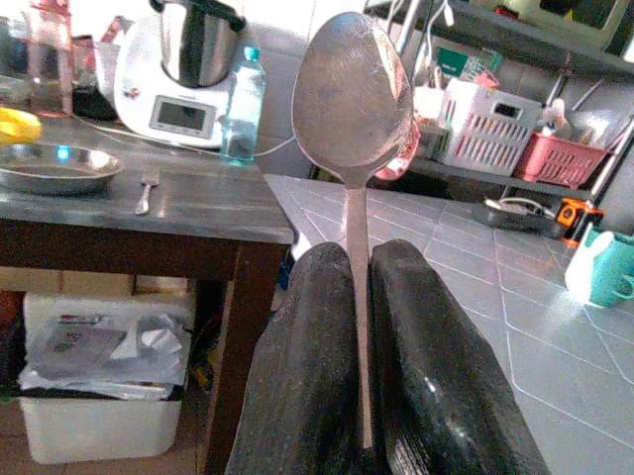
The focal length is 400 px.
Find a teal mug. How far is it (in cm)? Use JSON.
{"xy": [606, 269], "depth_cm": 53.2}
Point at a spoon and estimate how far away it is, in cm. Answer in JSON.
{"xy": [353, 90], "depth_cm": 12.9}
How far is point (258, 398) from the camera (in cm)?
5.9
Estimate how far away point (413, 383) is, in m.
0.059
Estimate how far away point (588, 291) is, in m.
0.551
